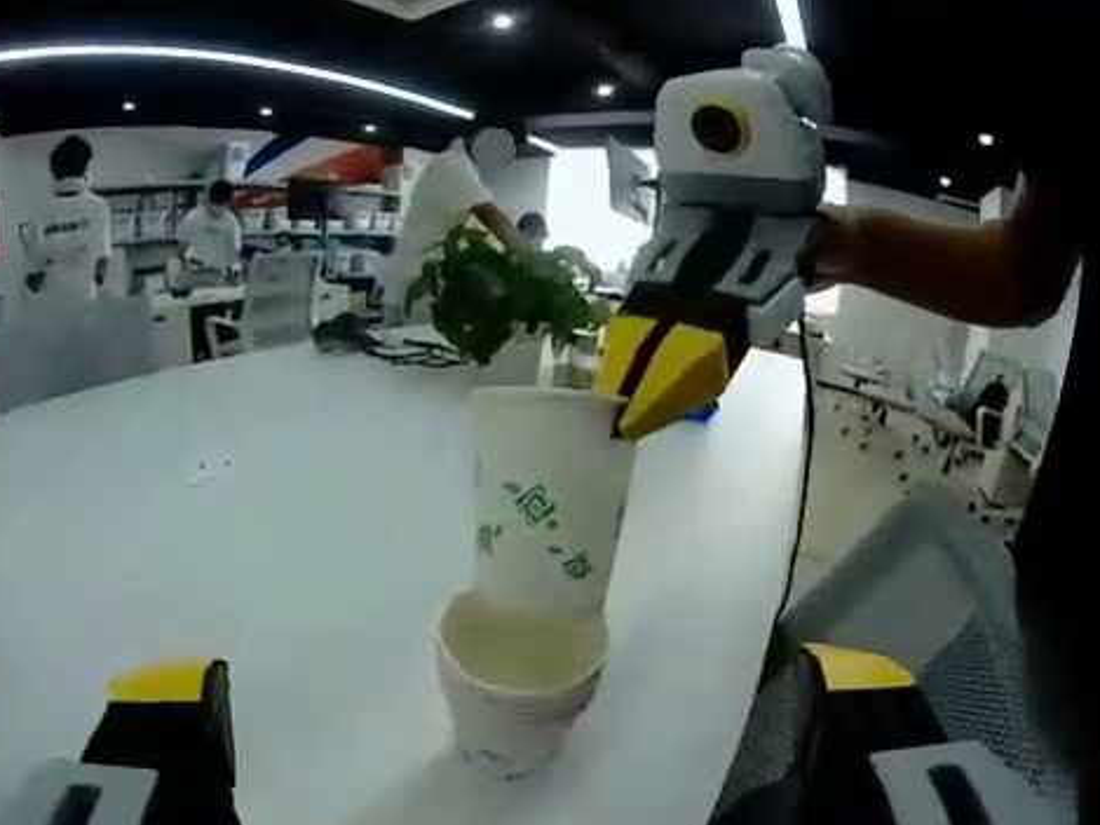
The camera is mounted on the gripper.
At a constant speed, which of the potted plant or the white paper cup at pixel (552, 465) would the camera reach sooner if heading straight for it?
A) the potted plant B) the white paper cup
B) the white paper cup
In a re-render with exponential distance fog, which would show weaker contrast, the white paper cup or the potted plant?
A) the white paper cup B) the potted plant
B) the potted plant
